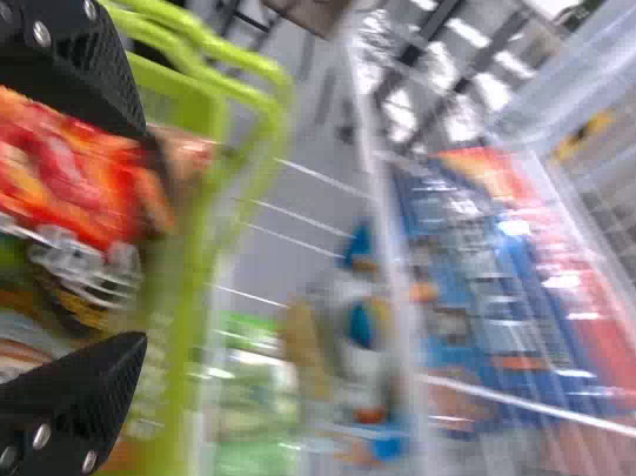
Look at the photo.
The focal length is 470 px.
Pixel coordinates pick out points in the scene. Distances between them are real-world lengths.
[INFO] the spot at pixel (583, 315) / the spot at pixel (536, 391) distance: 8.6cm.
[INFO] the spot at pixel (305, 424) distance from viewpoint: 44.6cm.
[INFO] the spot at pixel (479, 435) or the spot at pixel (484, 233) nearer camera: The spot at pixel (479, 435).
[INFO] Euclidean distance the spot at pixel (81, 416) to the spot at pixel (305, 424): 34.4cm.
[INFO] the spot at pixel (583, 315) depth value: 37.5cm.
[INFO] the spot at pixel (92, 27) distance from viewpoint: 11.9cm.
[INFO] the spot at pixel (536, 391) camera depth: 33.6cm.
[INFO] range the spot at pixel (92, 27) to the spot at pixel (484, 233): 35.8cm.
